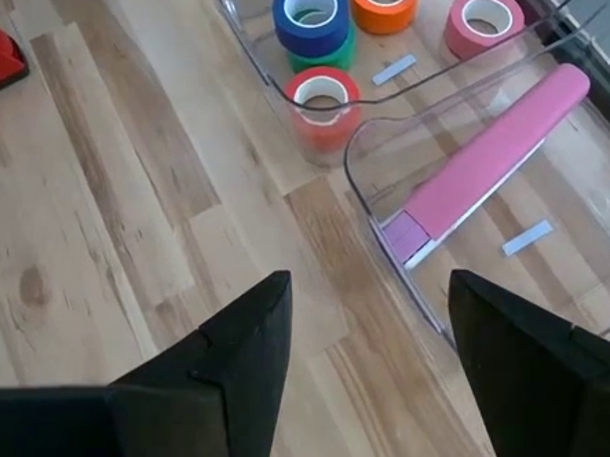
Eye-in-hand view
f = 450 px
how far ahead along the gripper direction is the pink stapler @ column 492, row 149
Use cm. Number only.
19.2
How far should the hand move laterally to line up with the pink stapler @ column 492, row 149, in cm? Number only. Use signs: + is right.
9.3
